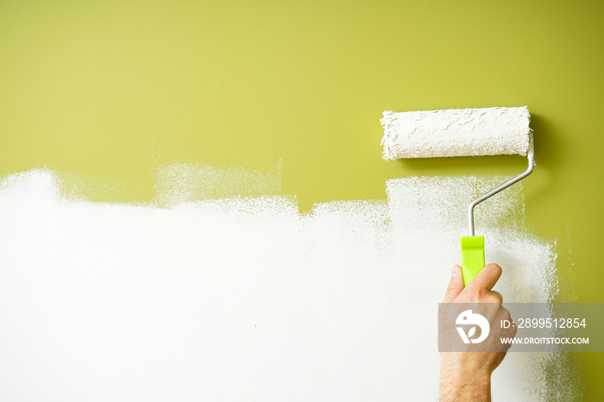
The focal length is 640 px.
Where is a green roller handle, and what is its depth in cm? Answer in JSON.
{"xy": [472, 256], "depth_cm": 83.8}
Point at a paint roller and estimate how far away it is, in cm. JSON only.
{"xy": [462, 144], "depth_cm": 85.2}
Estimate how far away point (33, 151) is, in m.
0.973
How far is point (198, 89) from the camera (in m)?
0.945
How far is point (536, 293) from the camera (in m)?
0.883
